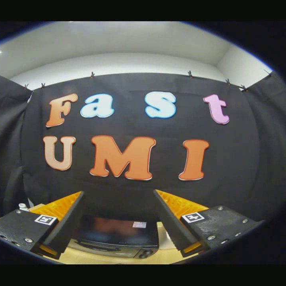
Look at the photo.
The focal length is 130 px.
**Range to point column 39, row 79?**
About 140 cm

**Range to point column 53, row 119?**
About 82 cm

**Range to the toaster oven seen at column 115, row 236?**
About 40 cm

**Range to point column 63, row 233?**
About 6 cm

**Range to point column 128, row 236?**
About 41 cm

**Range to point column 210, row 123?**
About 76 cm

